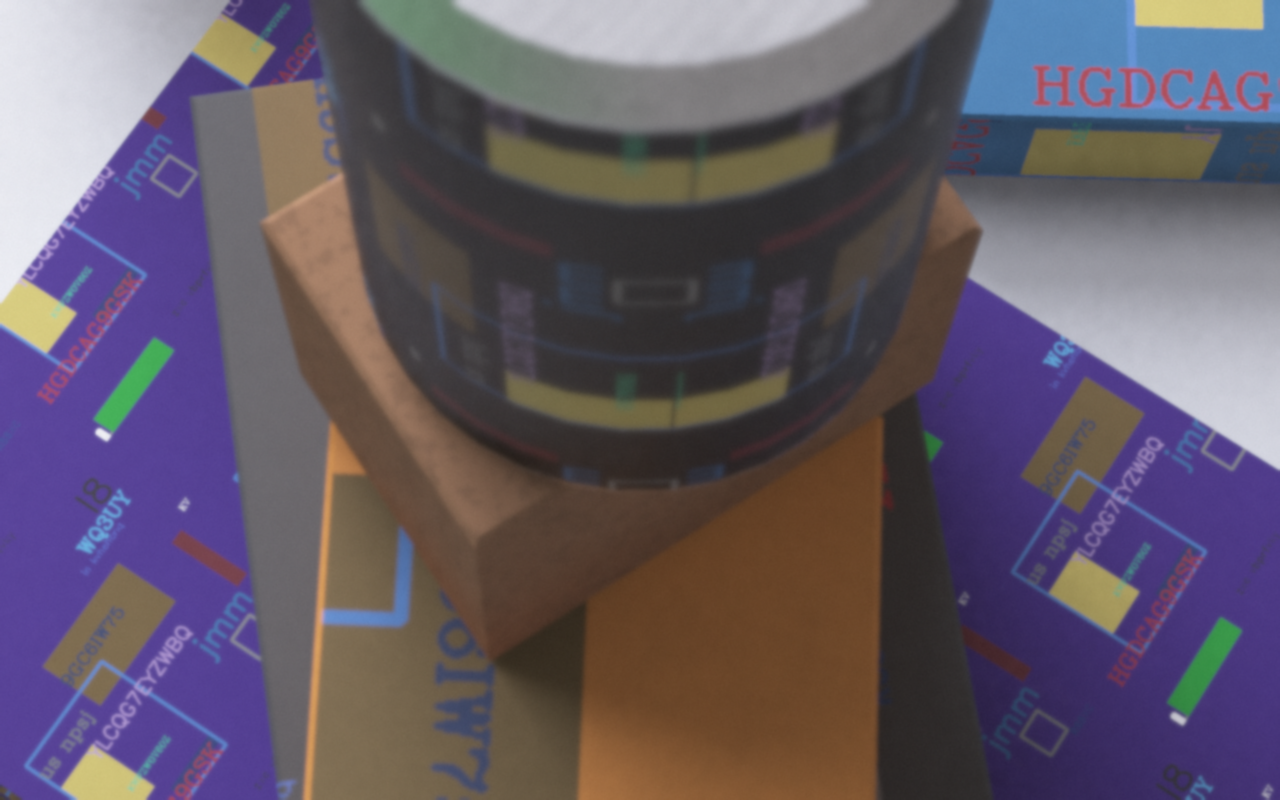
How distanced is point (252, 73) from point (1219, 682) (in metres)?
0.202

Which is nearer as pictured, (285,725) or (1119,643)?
(285,725)

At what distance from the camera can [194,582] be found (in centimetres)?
57.9

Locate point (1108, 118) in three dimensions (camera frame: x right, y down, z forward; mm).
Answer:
(84, -50, 605)

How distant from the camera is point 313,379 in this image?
450 millimetres

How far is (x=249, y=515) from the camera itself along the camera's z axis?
48.9cm

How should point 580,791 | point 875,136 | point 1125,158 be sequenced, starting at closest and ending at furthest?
1. point 875,136
2. point 580,791
3. point 1125,158

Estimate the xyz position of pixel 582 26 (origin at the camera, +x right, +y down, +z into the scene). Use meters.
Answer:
(-0.005, -0.031, 0.278)

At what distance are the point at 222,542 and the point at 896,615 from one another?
0.474 feet

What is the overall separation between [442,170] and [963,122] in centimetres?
31.2

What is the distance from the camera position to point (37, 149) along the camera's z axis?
2.074ft

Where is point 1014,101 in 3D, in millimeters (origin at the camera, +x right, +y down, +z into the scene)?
(67, -54, 606)

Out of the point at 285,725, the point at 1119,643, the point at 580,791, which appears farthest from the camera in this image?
the point at 1119,643

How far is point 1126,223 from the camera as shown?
24.85 inches

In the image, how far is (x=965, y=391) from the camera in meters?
0.591

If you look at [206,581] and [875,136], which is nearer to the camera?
[875,136]

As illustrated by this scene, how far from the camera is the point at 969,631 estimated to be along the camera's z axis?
0.579 meters

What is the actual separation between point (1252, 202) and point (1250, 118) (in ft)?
0.101

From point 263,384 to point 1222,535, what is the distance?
7.15 inches

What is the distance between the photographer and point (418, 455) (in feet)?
1.295

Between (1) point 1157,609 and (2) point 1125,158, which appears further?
(2) point 1125,158

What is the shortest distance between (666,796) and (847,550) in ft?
0.136

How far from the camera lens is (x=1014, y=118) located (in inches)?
23.84
